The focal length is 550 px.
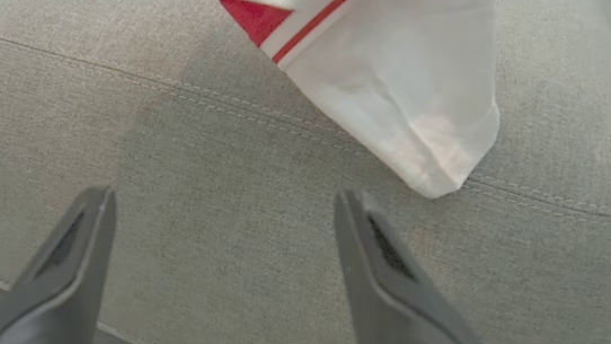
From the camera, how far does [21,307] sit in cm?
7.9

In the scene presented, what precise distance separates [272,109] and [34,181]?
7.05 inches

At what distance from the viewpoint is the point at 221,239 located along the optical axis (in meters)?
0.35

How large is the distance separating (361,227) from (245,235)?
0.24m

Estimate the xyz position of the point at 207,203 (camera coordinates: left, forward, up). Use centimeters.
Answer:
(6.1, 34.2, -2.0)

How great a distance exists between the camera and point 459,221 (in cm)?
32.6

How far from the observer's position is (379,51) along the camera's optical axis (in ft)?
0.85

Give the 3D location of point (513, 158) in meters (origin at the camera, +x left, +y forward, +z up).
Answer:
(-0.115, 0.333, 0.007)

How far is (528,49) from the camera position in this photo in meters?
0.42

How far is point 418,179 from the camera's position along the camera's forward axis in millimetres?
284

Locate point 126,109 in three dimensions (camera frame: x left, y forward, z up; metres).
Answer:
(0.115, 0.345, 0.041)

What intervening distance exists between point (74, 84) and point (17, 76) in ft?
0.15

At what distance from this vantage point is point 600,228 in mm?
324

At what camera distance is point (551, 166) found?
0.33 metres

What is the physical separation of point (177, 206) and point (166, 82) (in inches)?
3.13

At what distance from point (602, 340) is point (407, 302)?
0.29 m

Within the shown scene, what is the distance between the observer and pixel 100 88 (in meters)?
0.35

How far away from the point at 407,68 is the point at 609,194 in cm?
15.0
